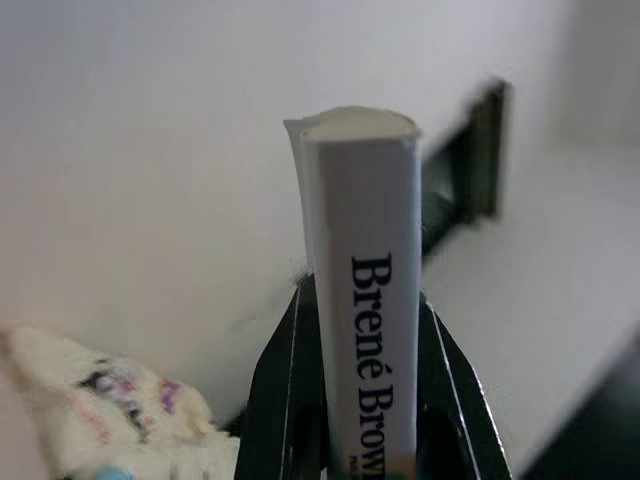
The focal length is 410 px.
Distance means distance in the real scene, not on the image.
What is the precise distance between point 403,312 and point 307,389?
0.075ft

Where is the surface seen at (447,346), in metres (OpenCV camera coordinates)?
(0.024, 0.021, 0.077)

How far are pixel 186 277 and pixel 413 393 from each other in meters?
0.80

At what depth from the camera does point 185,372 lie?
89.7 centimetres

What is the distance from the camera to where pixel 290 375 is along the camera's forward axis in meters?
0.07

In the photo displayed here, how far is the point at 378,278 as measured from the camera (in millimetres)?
59

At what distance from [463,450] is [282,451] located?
0.091 feet

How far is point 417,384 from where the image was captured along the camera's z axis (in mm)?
71

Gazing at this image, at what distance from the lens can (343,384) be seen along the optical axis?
63mm

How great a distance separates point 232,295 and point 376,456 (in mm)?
839

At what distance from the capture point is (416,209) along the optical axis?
0.198ft

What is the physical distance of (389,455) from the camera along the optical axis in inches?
2.59

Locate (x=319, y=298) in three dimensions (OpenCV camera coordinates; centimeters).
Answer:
(-0.1, 0.9, 6.2)

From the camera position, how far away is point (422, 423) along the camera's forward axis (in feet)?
0.22

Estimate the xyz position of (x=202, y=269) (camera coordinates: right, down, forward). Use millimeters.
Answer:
(-243, 66, 811)

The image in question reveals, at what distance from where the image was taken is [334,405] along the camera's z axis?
0.06 meters

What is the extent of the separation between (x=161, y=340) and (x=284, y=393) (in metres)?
0.85
